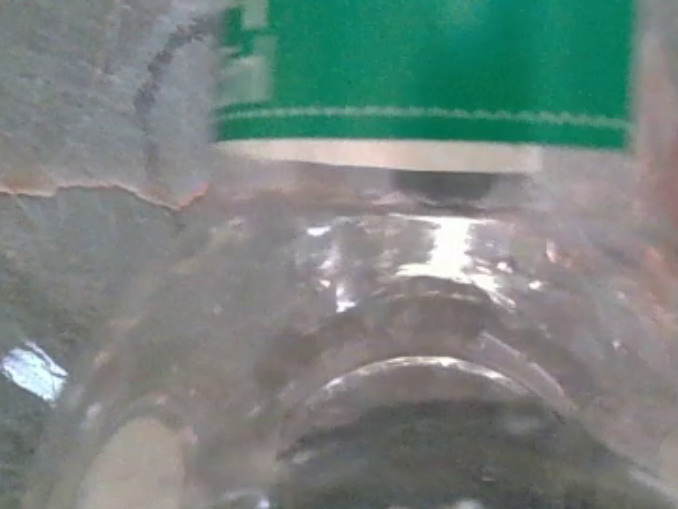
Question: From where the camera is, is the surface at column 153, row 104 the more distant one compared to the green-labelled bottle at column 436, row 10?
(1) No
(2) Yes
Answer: (2) Yes

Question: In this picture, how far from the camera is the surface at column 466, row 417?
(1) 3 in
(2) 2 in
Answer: (1) 3 in

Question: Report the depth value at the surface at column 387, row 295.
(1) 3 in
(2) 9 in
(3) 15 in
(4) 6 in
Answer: (1) 3 in

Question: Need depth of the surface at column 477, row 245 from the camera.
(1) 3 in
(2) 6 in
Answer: (1) 3 in

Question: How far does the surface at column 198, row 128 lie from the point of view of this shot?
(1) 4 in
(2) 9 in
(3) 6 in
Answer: (1) 4 in

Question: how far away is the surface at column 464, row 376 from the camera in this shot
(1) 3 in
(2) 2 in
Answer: (1) 3 in

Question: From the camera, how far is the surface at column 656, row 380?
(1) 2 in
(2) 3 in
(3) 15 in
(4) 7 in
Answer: (2) 3 in

